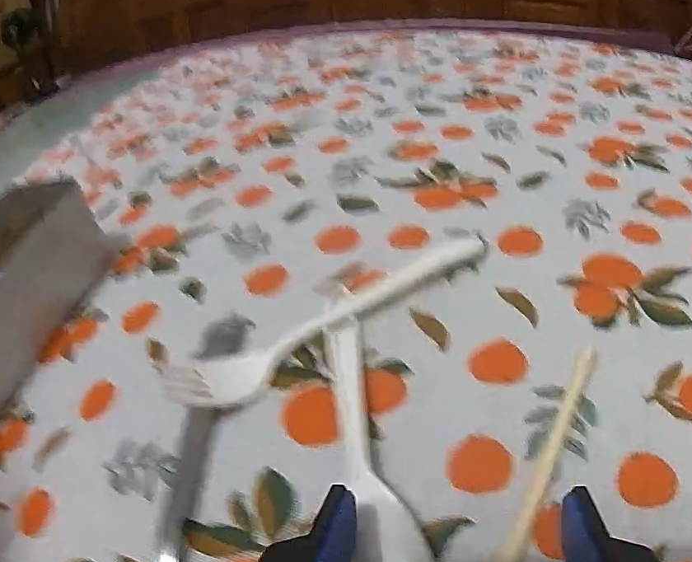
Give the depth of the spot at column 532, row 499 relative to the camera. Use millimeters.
134 millimeters
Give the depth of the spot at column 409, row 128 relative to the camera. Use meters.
0.342 meters
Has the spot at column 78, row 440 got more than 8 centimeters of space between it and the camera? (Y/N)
Y
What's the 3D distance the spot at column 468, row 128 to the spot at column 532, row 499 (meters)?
0.262 meters
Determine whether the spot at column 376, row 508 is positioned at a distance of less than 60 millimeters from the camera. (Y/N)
N
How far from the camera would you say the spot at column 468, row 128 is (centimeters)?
33.1 centimeters
